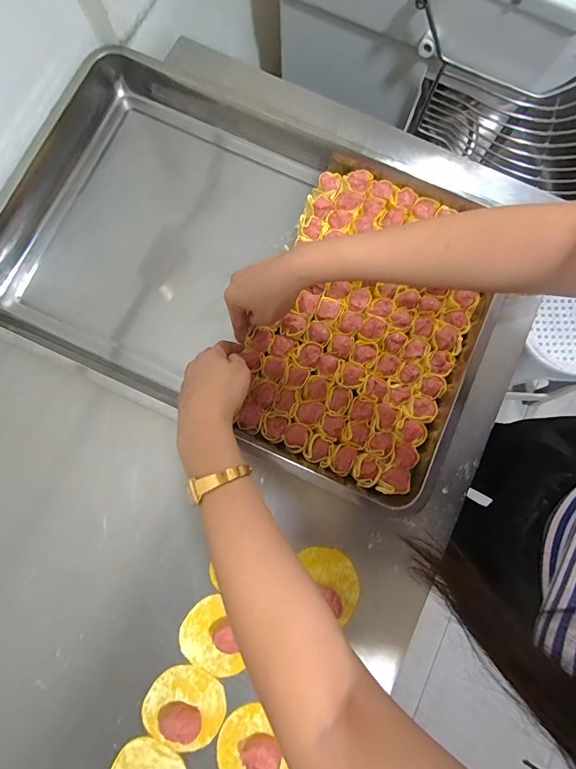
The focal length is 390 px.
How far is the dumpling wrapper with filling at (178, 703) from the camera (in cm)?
41.7
